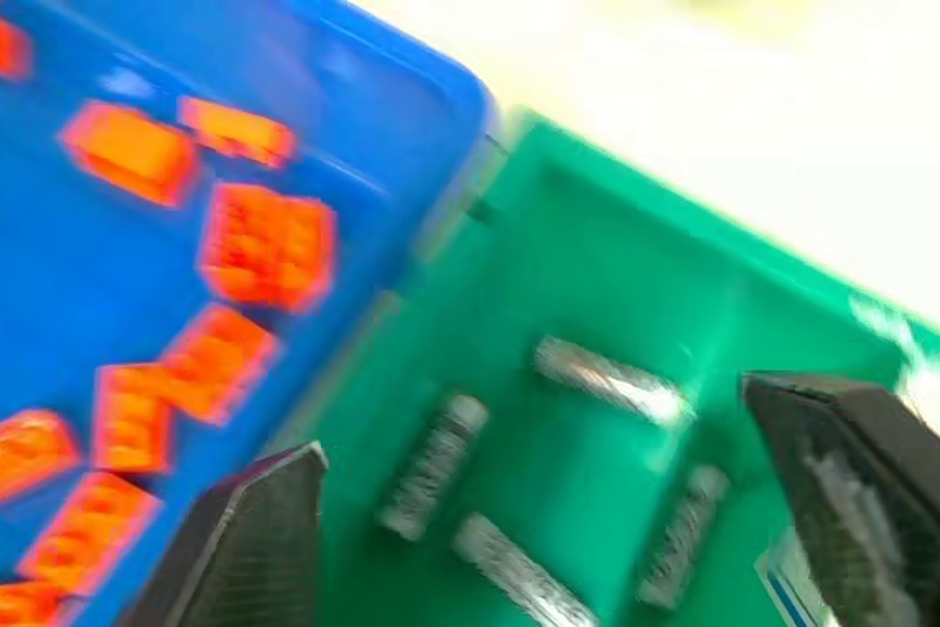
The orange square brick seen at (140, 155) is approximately 2.5cm in width.
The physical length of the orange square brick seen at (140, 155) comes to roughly 4.7cm.
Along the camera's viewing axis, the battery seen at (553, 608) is 20.0cm out.
